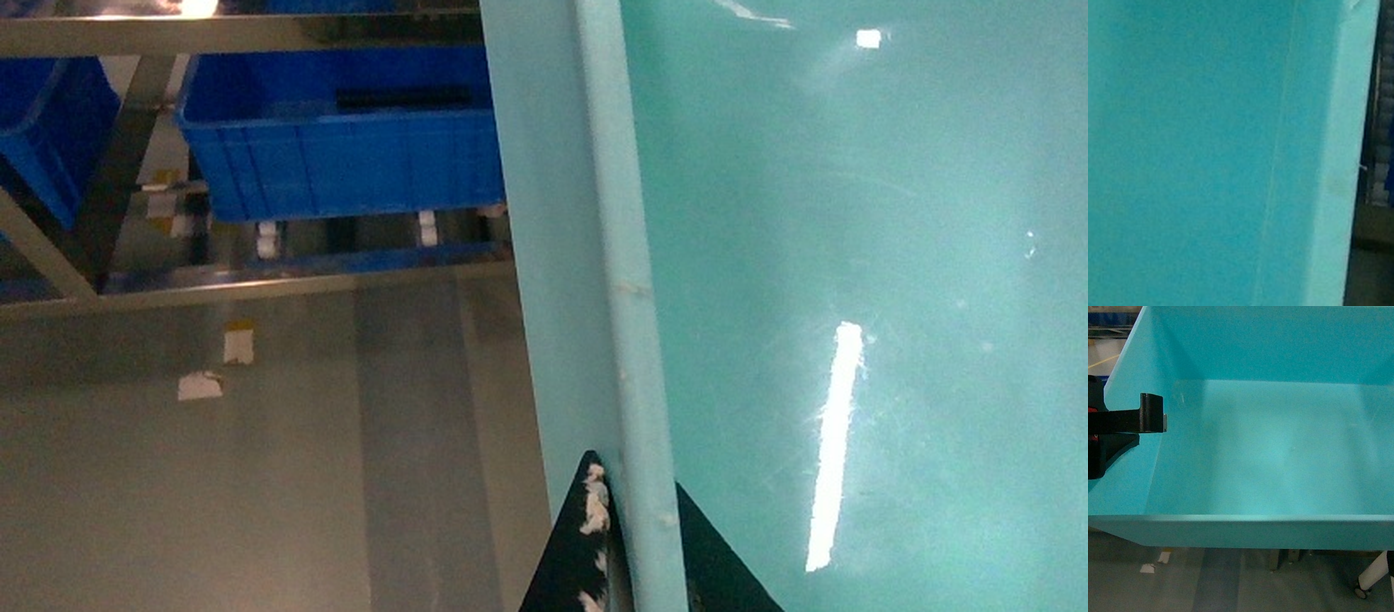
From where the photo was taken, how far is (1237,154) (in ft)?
0.56

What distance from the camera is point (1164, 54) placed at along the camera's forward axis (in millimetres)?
177

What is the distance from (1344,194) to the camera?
7.1 centimetres

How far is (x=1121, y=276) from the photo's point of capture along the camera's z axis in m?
0.16

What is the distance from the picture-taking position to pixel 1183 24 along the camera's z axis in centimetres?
17.9

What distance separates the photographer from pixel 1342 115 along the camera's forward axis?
0.228 feet

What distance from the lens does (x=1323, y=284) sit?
0.07 m

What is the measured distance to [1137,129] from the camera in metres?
0.17

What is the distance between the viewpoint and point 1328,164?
0.07 metres

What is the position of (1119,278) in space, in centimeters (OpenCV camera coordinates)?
(-3.2, 3.3, 16.4)
